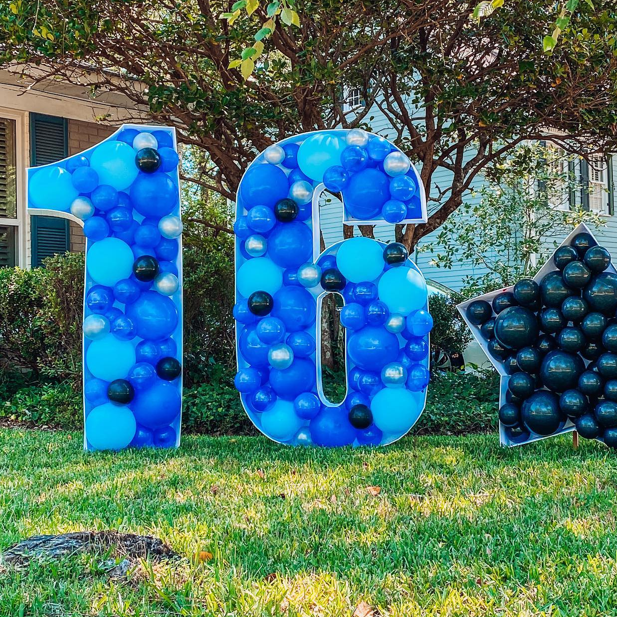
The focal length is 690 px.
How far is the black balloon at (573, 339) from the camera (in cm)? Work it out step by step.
Opposite edges: (557, 339), (585, 339)
Real size ≈ 20.8 cm
Size in the image = 585 − 557 = 28 px
Distance = focal length × real size ÷ size in the image = 690 × 20.8 ÷ 28 = 512.6 cm
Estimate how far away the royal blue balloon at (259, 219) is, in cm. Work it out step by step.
Opposite edges: (246, 219), (276, 219)
Real size ≈ 23.3 cm
Size in the image = 276 − 246 = 30 px
Distance = focal length × real size ÷ size in the image = 690 × 23.3 ÷ 30 = 535.9 cm
